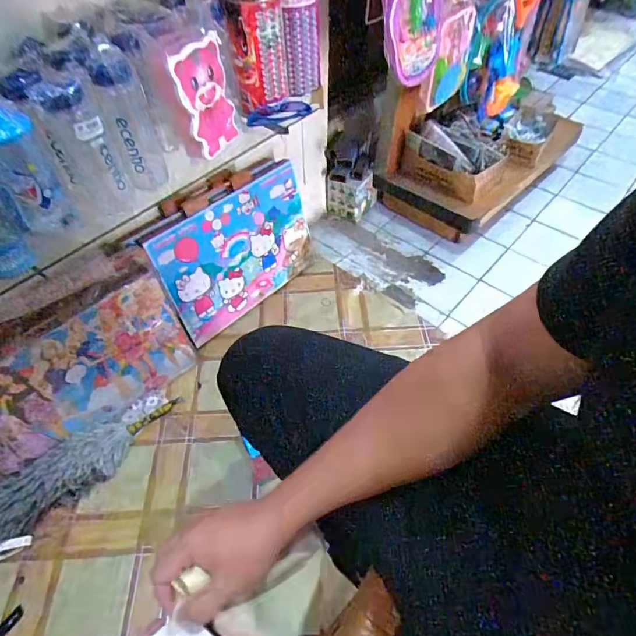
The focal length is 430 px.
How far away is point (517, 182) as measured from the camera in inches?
56.99

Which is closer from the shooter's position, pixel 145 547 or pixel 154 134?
pixel 154 134

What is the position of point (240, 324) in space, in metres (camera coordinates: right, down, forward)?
(-0.235, 0.018, 1.293)

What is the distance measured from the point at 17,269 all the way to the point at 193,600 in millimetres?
539

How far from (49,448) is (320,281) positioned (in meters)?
0.86

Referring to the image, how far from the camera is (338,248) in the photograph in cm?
148.1

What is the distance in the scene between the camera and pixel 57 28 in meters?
0.70

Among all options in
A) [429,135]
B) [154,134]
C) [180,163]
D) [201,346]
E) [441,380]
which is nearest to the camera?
[441,380]

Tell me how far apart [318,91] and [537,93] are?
1.53 m

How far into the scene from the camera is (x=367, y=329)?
126.5cm

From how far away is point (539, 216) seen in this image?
1.56 metres

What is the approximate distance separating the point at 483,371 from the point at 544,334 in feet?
0.20

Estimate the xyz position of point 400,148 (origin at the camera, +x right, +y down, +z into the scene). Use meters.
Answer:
(0.270, -0.556, 1.401)

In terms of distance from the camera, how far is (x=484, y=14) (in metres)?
1.11

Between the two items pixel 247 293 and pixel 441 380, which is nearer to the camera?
pixel 441 380

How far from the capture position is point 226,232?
1.15 m

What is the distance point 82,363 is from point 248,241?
52.1 cm

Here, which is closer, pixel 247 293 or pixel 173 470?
pixel 173 470

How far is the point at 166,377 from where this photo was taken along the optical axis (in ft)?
3.70

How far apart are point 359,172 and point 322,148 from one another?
19.2 centimetres

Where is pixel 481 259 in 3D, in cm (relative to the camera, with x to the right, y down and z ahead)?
(55.6, -19.9, 145.2)

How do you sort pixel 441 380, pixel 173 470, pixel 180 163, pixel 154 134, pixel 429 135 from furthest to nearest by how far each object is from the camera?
pixel 429 135 → pixel 173 470 → pixel 180 163 → pixel 154 134 → pixel 441 380

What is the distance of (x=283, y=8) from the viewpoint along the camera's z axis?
2.641ft
